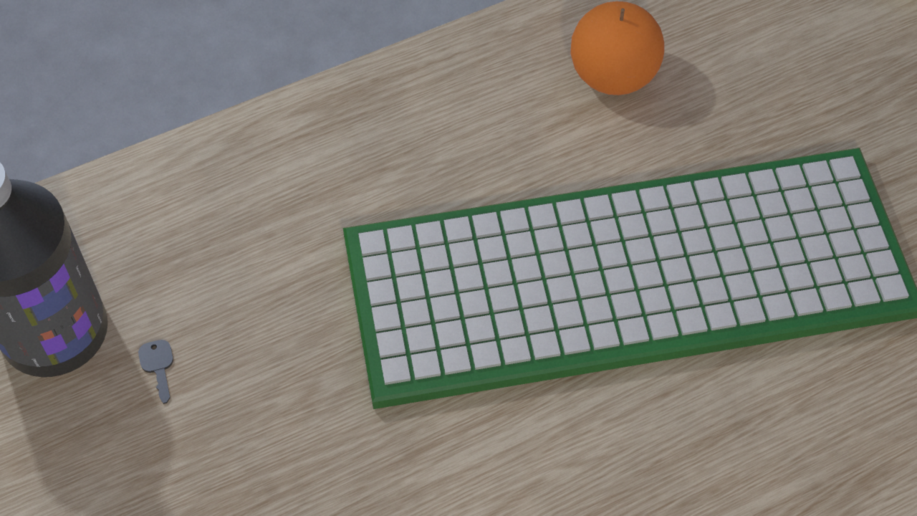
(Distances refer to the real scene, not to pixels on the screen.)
What's the length of the vector from the spot at [377, 244] to the spot at [564, 317]?
5.2 inches
Looking at this photo, what's the depth of the key at [157, 364]?
35.8 inches
Checking: how far is the keyboard at [624, 276] from my camera right now?
36.4 inches
How far away from the viewer does the spot at [448, 116] sit?
39.9 inches
